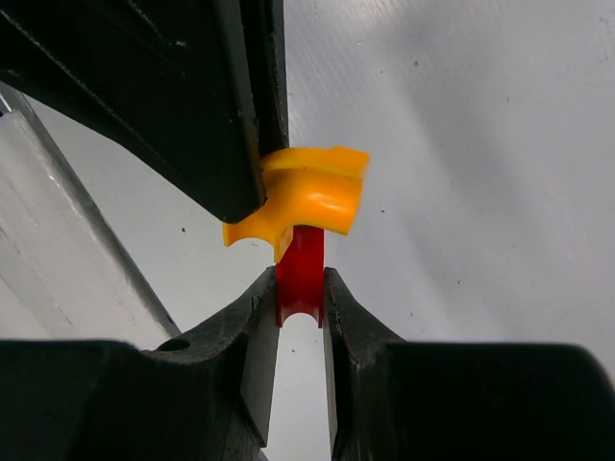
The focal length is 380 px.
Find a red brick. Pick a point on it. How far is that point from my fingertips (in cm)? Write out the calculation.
Where the fingertips would meet: pixel (301, 275), depth ≈ 14.9 cm
Red brick: pixel (301, 274), depth ≈ 12.4 cm
Ahead = object depth - fingertip depth = 12.4 - 14.9 = -2.5 cm
Right of the fingertips ≈ 0.1 cm
Down from the fingertips ≈ -0.4 cm
Distance = √(ahead² + right² + down²) = √((-2.5)² + 0.1² + (-0.4)²) = 2.5 cm
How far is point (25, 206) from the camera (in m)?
0.333
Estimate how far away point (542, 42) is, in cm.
23.2
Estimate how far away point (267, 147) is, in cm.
9.6
